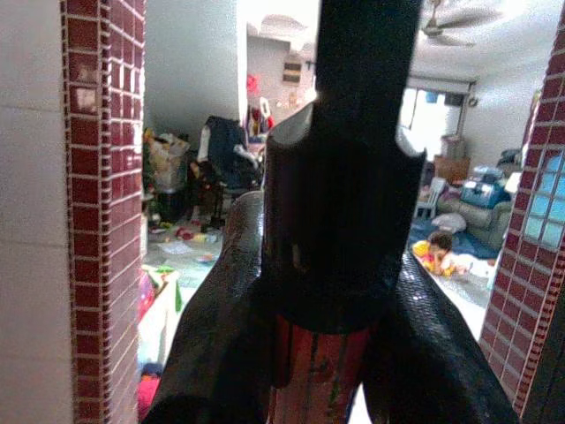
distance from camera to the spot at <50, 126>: 57.6cm
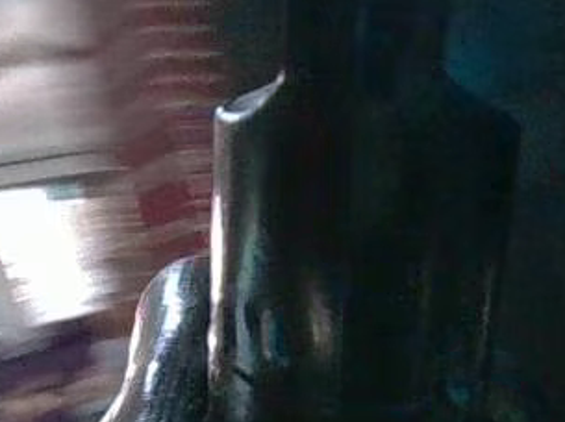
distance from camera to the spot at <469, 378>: 5.9cm
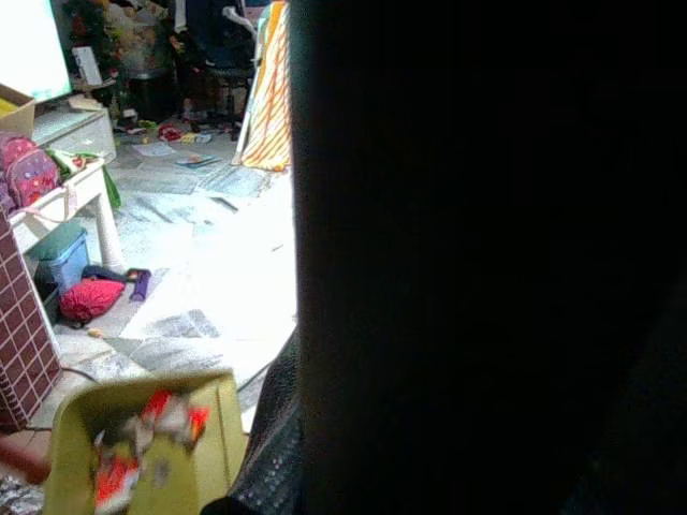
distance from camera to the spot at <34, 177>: 106.8cm
